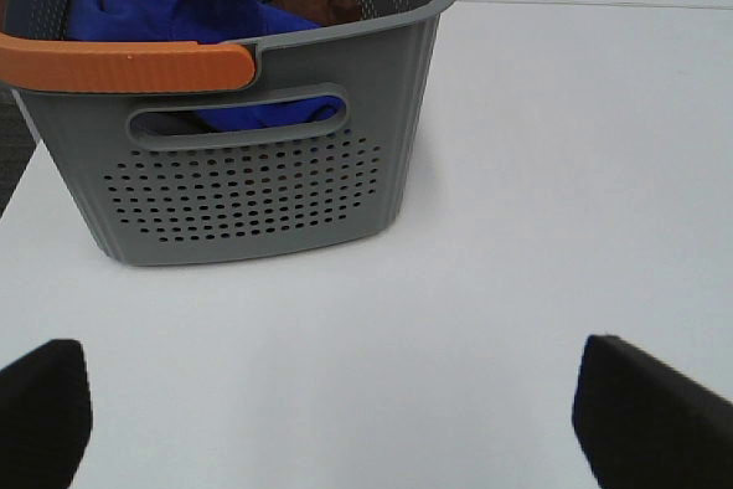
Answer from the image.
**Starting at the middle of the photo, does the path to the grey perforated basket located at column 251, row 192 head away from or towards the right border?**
Away from.

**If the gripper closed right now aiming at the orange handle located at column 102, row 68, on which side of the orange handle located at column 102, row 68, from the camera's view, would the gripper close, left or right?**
Right.

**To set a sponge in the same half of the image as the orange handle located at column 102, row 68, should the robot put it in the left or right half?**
Left.

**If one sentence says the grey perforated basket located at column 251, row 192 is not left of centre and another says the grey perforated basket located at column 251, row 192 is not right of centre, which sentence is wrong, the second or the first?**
The first.

